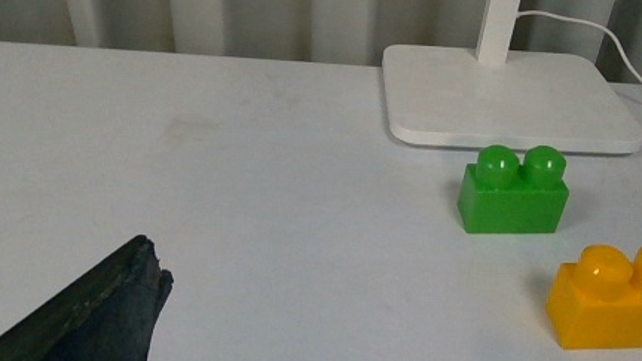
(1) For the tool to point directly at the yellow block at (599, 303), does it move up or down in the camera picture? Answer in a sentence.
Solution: Shift down, then it points at the yellow block at (599, 303).
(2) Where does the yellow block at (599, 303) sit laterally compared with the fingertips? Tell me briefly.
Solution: About 0.125 m right.
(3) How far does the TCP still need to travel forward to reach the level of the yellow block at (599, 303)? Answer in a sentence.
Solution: It's 0.148 m.
